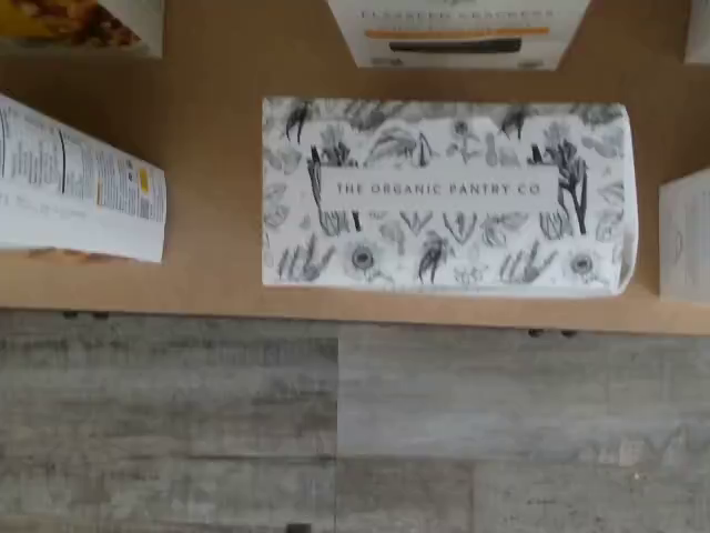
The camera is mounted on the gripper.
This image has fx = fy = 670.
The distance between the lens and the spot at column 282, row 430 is 48.6 centimetres.
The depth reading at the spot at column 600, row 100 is 39.7 centimetres.
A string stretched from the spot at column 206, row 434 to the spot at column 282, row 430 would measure 5.6 centimetres.
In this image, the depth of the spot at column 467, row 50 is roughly 37.1 centimetres.
